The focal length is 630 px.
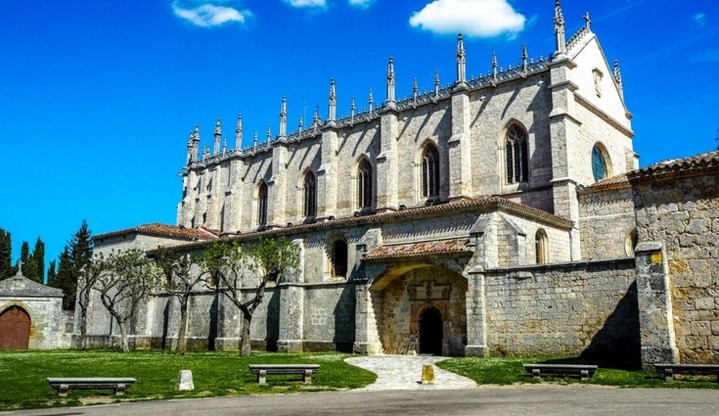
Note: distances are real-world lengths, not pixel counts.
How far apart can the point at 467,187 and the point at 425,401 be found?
24.2m

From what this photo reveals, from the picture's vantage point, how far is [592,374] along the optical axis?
15812 mm

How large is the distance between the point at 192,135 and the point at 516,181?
3423 centimetres

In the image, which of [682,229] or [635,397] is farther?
[682,229]

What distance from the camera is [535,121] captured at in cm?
3353

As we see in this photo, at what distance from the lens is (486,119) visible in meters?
35.7

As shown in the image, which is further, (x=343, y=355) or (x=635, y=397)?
(x=343, y=355)

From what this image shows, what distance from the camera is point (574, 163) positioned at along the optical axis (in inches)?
1252

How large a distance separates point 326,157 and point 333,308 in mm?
15202

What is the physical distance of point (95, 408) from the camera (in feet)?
37.6

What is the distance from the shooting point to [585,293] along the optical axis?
21094 millimetres

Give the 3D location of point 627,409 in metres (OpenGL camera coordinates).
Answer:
(4.41, -3.30, -10.28)

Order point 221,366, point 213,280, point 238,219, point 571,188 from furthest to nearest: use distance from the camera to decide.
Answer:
point 238,219 > point 213,280 > point 571,188 > point 221,366

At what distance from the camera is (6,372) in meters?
18.7

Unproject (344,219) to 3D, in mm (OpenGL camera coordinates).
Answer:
(-751, -589, -32062)

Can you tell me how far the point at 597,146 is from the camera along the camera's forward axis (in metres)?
35.6

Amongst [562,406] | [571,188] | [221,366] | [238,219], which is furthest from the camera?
[238,219]

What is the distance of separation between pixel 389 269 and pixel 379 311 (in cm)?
235

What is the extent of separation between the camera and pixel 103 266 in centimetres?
3869

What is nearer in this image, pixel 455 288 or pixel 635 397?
pixel 635 397

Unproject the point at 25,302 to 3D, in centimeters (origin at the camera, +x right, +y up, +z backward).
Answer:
(-2151, -610, -4028)

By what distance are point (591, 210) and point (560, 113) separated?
5.14 meters

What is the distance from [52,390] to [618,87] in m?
36.6
